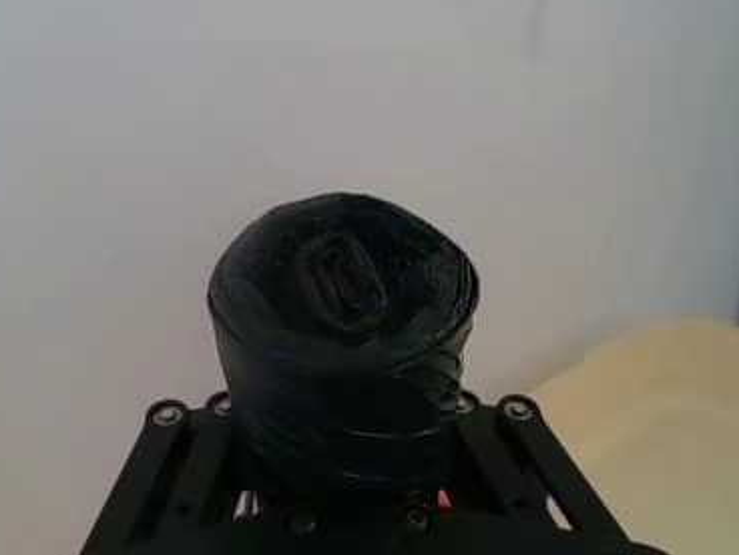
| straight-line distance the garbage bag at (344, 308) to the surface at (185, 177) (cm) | 28 |
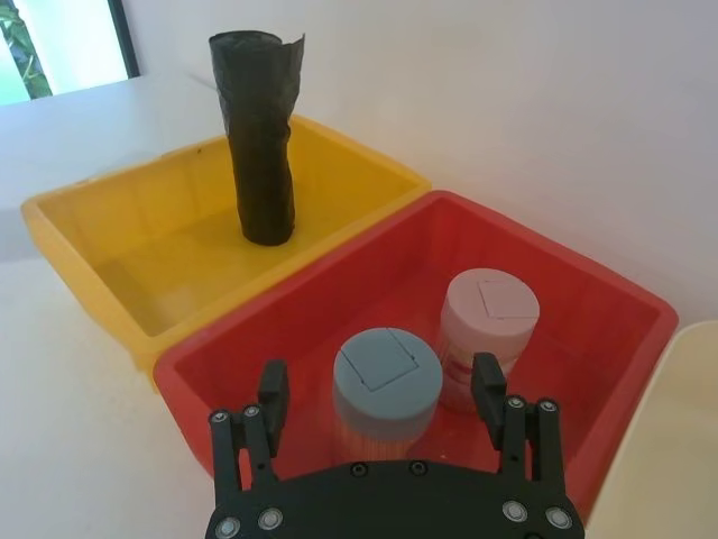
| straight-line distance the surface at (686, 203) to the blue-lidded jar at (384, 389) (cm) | 26 |
